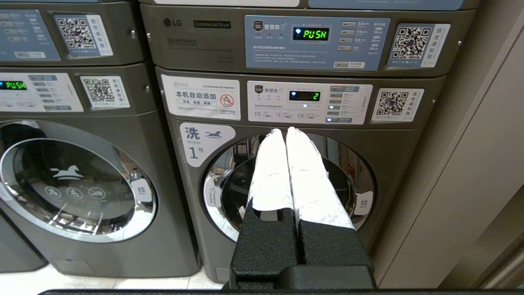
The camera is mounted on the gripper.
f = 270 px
- If you ran np.fliplr on the photo, which side would the dryer appear on, right or left?
(A) right (B) left
- A
- Is a left pan the correct fix for the dryer being off-centre?
(A) yes (B) no
- A
